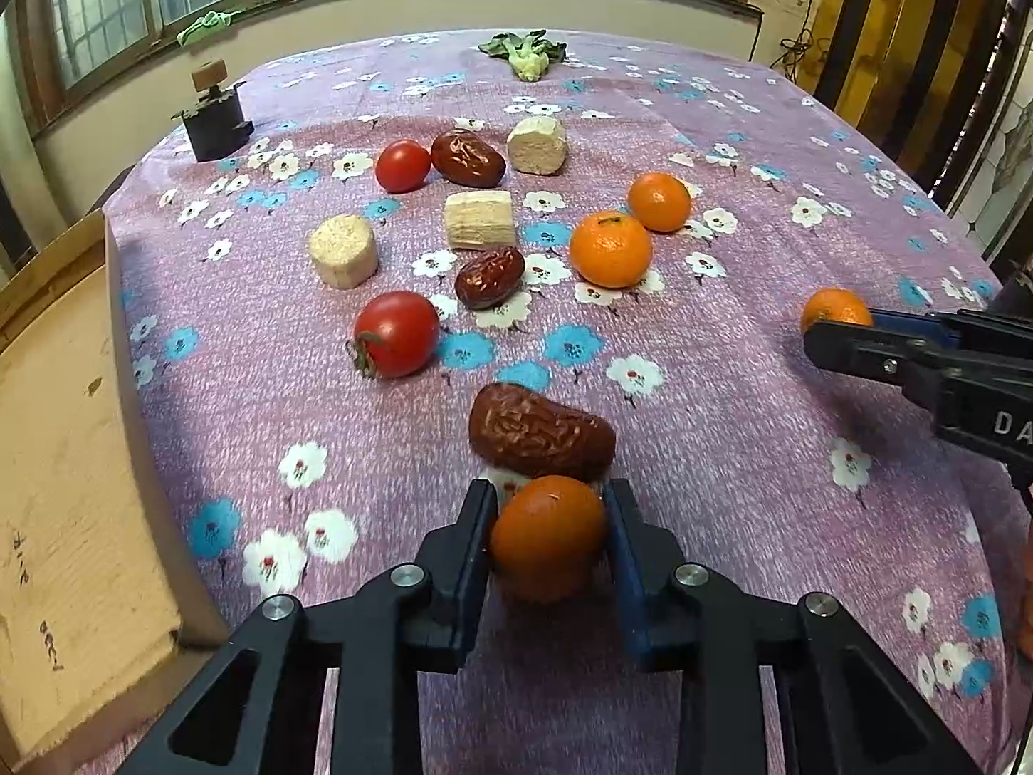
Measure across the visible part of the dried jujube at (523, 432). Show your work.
Physical size ≈ 4.5 cm
Edge pixels: (471, 412), (610, 465)
Size in the image = √((610 − 471)² + (465 − 412)²) = 149 px
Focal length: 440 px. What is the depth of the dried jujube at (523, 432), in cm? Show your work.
Distance from the camera = focal length × physical size / size in the image = 440 × 4.5 / 149 = 13.3 cm
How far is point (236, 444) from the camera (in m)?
0.132
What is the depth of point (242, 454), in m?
0.131
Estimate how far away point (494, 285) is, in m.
0.168
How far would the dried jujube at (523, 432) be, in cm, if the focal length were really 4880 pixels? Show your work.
Distance from the camera = focal length × physical size / size in the image = 4880 × 4.5 / 149 = 147.4 cm
